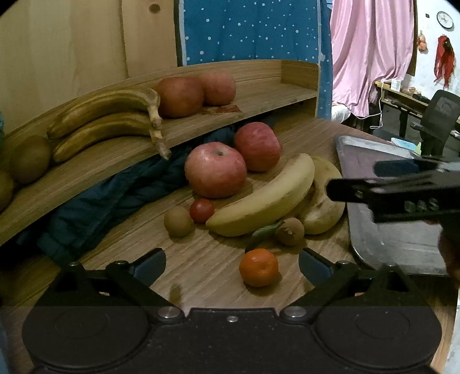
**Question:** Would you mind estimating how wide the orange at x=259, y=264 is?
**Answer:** ~2.9 cm

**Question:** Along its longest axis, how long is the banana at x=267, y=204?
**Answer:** ~11.0 cm

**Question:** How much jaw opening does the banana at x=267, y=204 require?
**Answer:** ~2.9 cm

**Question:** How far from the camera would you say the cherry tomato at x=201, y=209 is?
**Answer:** ~20.6 cm

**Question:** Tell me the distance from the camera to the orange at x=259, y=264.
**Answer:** ~14.9 cm

